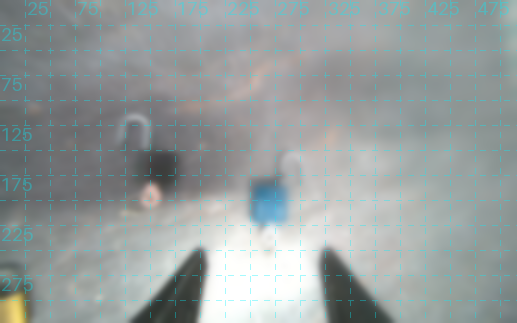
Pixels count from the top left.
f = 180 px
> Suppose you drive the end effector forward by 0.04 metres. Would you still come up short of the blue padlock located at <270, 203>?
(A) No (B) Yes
(B) Yes
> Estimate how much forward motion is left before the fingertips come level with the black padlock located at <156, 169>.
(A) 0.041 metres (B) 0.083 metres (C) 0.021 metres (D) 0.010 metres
(B) 0.083 metres
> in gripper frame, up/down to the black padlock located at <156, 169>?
up 0.003 metres
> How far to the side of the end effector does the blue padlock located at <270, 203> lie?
right 0.010 metres
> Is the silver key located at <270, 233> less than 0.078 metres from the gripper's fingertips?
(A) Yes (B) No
(B) No
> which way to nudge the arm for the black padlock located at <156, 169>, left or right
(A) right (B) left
(B) left
